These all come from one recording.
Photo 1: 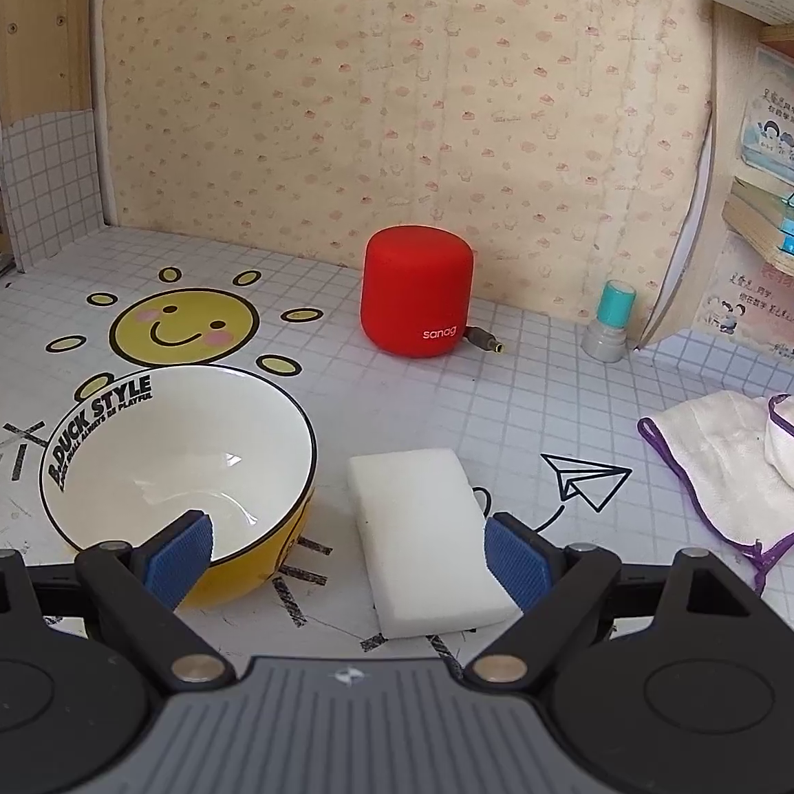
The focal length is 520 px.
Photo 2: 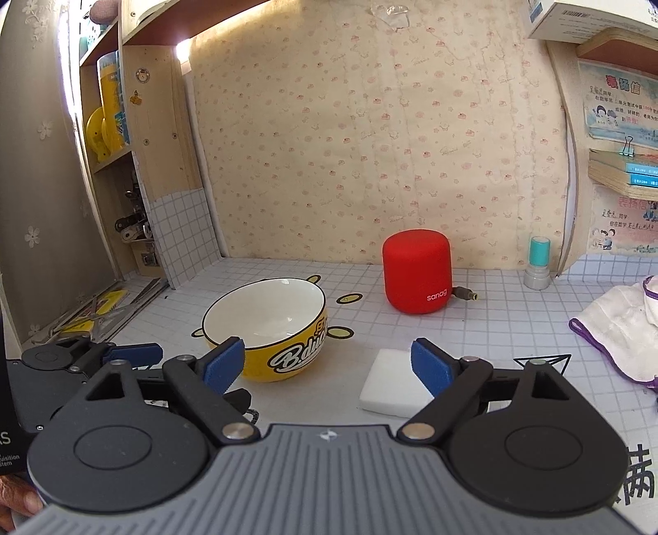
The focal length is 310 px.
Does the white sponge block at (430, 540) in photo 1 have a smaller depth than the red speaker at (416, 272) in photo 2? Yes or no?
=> yes
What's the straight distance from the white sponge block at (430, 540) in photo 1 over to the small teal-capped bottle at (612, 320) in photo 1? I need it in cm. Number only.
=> 26.1
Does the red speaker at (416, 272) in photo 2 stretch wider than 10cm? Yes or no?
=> no
